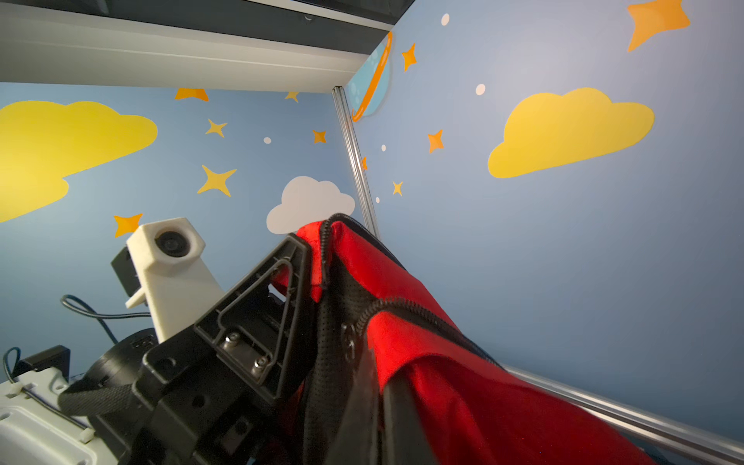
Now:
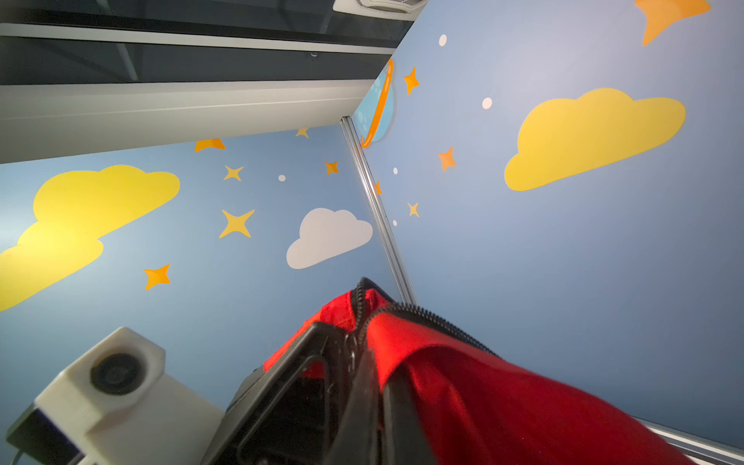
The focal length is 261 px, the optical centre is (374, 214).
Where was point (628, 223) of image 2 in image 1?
[591, 217]
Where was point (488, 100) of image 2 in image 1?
[482, 86]
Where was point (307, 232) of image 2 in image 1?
[289, 199]
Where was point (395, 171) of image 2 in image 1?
[383, 148]
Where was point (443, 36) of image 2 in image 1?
[446, 15]
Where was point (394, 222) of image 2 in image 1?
[377, 199]
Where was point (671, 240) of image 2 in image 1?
[624, 234]
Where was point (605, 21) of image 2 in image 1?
[598, 22]
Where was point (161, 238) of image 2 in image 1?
[133, 186]
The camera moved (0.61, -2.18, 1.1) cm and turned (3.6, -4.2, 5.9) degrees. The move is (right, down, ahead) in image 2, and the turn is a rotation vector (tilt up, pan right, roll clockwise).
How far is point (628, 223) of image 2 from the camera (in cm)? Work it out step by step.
Same point in image 1: (591, 217)
Lens distortion: small
With the camera's turn undone = (591, 217) rotated by (-3.6, 4.2, -5.9) degrees = (625, 209)
Shift in y = 209 - 223 = -14 px
Pixels from centre = 209 - 214 = -5 px
Depth = (focal length * move down - pixels from centre * move ahead) / shift = (261 * (-2.18) - (-5) * 1.1) / (-14) = (-568.98 - (-5.5)) / (-14) = -563.48 / (-14) = 40.2 cm
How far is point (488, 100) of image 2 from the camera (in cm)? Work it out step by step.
Same point in image 1: (482, 86)
Lens distortion: small, but non-square pixels can throw off triangulation
Depth ≈ 53.5 cm
